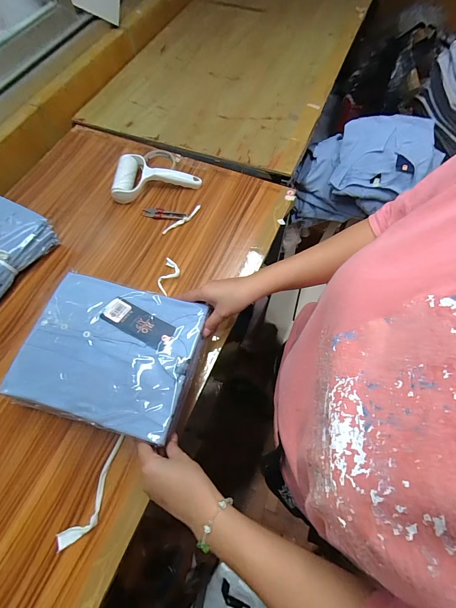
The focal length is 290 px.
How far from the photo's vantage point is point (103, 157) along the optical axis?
727 millimetres

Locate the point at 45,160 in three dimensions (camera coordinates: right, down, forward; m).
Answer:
(-0.454, -0.355, 0.725)

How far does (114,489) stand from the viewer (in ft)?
1.38

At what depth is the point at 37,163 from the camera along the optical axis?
719 mm

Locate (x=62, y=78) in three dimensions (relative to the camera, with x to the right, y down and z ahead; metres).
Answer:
(-0.425, -0.579, 0.751)

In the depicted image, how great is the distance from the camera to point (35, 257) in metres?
0.58

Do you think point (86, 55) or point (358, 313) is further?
point (86, 55)

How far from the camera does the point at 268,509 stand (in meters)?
1.13

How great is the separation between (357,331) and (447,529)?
120 millimetres

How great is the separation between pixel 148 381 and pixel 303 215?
0.70m

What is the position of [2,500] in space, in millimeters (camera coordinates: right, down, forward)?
(-322, 281, 417)

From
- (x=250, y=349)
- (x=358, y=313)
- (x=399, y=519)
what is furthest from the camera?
(x=250, y=349)

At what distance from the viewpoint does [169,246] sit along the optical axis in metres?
0.60

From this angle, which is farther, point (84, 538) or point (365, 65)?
point (365, 65)

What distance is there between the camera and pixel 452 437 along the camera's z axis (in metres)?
0.15

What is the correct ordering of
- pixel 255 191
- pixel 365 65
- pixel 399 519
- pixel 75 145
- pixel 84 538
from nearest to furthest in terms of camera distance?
pixel 399 519, pixel 84 538, pixel 255 191, pixel 75 145, pixel 365 65

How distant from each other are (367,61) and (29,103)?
1.64 meters

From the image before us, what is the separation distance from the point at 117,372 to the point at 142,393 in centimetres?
5.0

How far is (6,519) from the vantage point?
40.8 centimetres

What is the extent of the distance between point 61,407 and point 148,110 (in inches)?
30.80

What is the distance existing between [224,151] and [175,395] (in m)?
0.58

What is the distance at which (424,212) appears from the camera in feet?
0.71

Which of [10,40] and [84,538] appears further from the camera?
[10,40]
